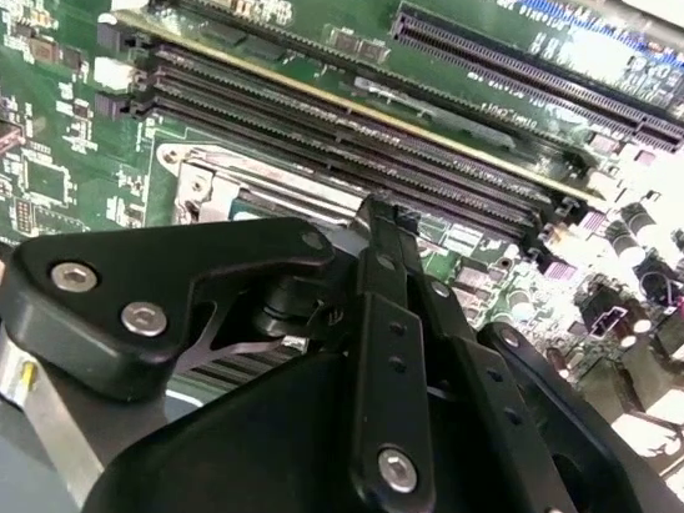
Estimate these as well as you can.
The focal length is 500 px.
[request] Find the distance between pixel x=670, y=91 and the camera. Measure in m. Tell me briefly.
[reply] The camera is 0.141 m from pixel x=670, y=91.
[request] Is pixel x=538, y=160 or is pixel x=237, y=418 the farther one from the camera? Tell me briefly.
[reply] Pixel x=538, y=160 is deeper.
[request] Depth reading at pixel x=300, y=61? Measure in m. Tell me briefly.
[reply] Approximately 0.135 m.
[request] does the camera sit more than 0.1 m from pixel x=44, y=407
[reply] no
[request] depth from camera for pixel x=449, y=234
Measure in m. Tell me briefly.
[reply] Roughly 0.178 m.
